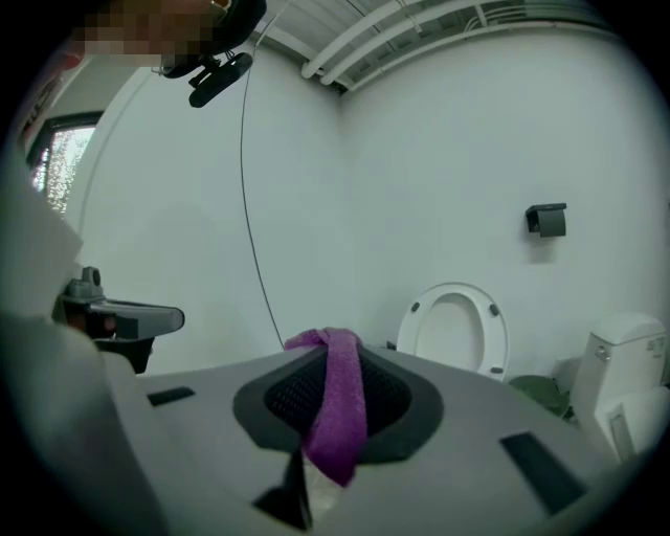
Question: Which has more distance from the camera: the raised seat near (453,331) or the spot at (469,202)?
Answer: The spot at (469,202).

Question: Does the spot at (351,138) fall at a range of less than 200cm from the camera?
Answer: Yes.

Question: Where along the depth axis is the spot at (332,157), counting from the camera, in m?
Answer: Roughly 1.051m.

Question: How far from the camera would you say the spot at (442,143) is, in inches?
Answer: Roughly 26.6in.

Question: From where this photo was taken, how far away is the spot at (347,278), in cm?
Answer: Roughly 107.7cm.

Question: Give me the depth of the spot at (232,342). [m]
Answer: Roughly 0.547m.

